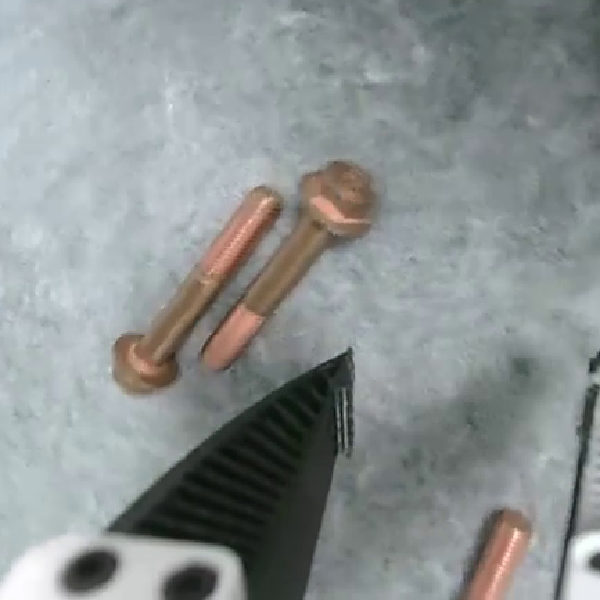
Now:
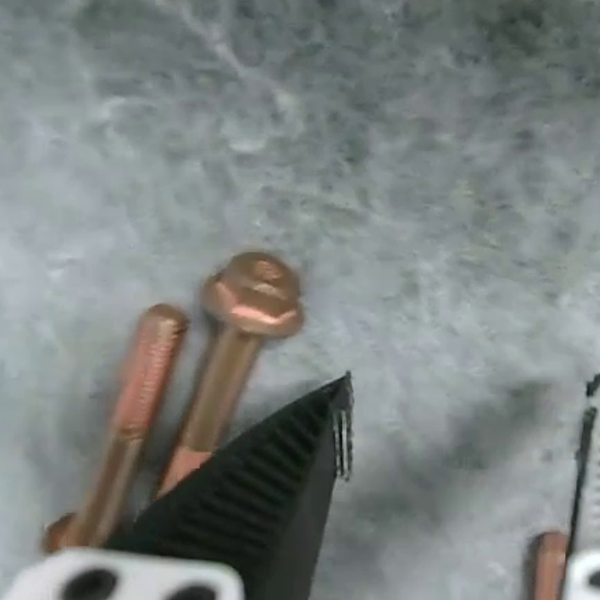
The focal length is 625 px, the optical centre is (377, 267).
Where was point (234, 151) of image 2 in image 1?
[368, 82]
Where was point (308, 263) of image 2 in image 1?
[387, 190]
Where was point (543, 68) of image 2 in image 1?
out of view
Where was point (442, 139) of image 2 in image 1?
[533, 122]
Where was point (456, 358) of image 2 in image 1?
[482, 320]
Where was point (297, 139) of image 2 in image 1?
[417, 88]
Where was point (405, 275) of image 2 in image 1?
[460, 228]
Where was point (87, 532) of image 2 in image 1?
[147, 348]
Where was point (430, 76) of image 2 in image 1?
[542, 68]
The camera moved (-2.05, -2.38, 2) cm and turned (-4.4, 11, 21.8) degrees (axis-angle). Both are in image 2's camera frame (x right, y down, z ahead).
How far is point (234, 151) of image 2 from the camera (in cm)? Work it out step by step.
Same point in image 1: (368, 82)
Lens distortion: small
Without the rotation = (368, 82) rotated by (4.4, -11, -21.8) degrees = (165, 64)
Parallax in y = 64 − 151 = -87 px
Pixels from centre = 64 − 267 = -203 px
Depth = (focal length × move down − pixels from centre × move ahead) ÷ parallax = (625 × (-2.38) − (-203) × 2) ÷ (-87) = (-1487.5 − (-406)) ÷ (-87) = -1081.5 ÷ (-87) = 12.4 cm
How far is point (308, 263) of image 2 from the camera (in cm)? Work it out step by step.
Same point in image 1: (387, 190)
Lens distortion: small
Without the rotation = (387, 190) rotated by (4.4, -11, -21.8) degrees = (228, 165)
Parallax in y = 165 − 263 = -98 px
Pixels from centre = 165 − 267 = -102 px
Depth = (focal length × move down − pixels from centre × move ahead) ÷ parallax = (625 × (-2.38) − (-102) × 2) ÷ (-98) = (-1487.5 − (-204)) ÷ (-98) = -1283.5 ÷ (-98) = 13.1 cm
